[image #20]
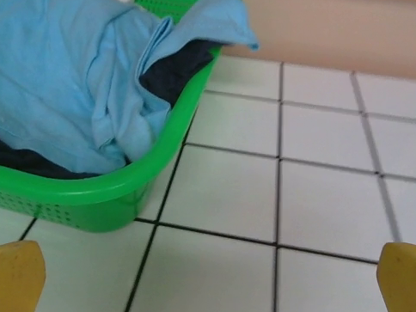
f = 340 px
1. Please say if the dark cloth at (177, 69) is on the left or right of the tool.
left
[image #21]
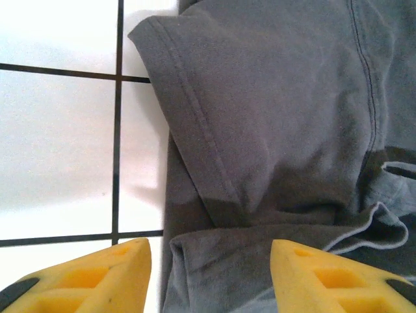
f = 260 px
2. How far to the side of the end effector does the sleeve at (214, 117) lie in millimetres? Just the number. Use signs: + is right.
3
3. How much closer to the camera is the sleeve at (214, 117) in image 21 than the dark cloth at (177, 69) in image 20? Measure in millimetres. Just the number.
104
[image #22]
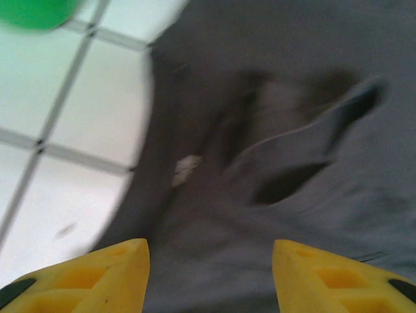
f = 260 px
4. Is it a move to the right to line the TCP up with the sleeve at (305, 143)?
Yep
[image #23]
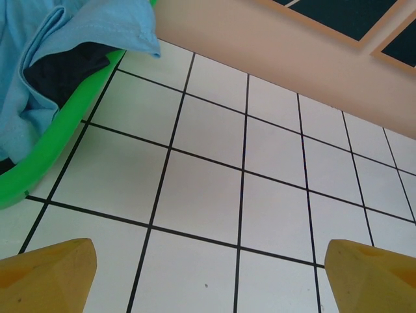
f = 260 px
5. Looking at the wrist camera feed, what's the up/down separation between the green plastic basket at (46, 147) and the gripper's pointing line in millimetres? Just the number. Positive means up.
3
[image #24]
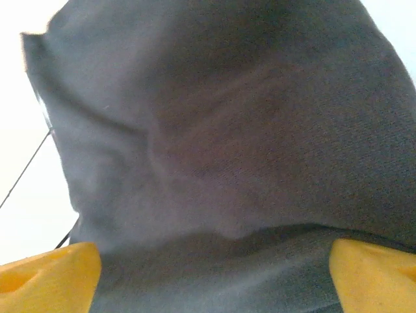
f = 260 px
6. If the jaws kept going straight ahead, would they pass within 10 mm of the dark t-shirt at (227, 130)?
Nope
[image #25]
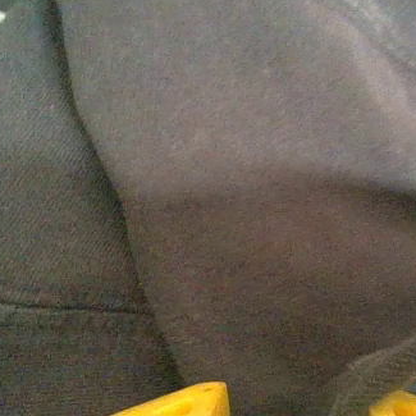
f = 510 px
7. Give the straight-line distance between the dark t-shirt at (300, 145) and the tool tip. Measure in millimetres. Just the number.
70
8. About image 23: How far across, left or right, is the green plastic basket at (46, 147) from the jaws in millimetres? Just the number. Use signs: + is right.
-109
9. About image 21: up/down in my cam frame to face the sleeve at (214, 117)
up
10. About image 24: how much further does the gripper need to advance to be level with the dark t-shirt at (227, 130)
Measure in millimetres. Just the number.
70
